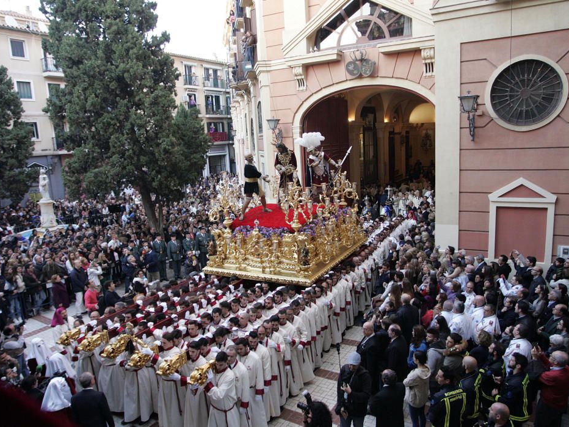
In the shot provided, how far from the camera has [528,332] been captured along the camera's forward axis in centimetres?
584

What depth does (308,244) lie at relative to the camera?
10.2m

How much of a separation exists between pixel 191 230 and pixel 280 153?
16.6 feet

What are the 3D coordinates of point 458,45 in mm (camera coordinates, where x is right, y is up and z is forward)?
(4293, 4150, 10593)

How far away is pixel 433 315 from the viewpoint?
7306 millimetres

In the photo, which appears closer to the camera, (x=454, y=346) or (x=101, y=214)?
(x=454, y=346)

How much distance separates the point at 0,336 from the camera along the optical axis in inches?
421

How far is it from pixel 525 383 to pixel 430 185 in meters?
16.7

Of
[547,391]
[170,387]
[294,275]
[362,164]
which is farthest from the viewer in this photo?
[362,164]

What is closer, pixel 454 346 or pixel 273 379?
pixel 454 346

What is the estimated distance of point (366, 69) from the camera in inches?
589

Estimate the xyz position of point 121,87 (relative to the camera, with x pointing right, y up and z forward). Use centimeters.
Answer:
(-647, 501, 1705)

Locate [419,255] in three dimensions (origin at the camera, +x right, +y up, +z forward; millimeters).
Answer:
(3100, -969, 9873)

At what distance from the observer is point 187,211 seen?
2106cm

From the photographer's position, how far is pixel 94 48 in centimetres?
1684

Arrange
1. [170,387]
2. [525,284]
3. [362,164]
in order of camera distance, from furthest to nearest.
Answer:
1. [362,164]
2. [525,284]
3. [170,387]

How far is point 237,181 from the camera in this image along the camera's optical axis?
13.9m

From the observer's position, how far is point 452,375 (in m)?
5.12

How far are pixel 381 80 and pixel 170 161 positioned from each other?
28.4ft

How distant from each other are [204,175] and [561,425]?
41.4 m

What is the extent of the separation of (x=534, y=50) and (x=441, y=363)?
25.9 ft

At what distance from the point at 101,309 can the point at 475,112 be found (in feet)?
33.4
